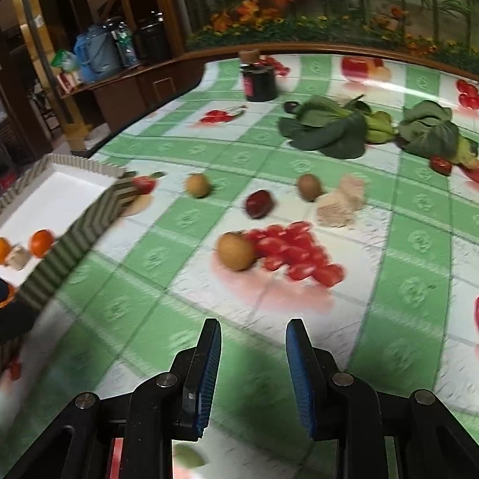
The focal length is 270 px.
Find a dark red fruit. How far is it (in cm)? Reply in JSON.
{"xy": [259, 203], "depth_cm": 21.6}
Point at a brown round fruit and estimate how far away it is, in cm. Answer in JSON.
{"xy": [236, 250], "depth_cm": 18.4}
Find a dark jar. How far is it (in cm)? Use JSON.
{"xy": [258, 81], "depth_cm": 37.5}
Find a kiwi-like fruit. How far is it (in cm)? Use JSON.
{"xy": [309, 187], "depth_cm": 22.0}
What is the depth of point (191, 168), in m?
0.29
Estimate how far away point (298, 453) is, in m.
0.12
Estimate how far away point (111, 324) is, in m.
0.18
